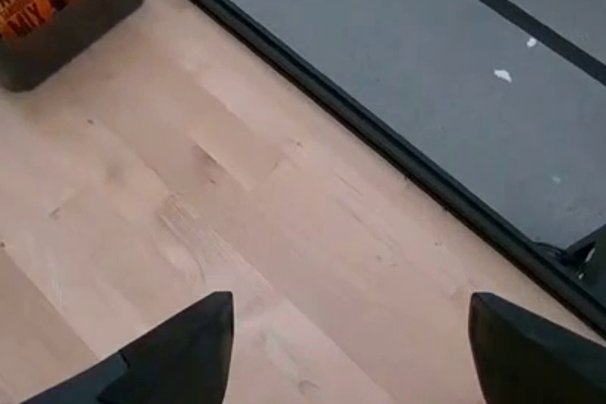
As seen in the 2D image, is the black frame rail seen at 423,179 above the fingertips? yes
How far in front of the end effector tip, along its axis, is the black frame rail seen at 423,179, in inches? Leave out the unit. 13.0
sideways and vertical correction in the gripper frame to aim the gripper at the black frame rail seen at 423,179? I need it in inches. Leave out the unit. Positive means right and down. (+3.8, +2.3)
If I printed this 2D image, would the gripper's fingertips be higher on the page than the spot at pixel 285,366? yes
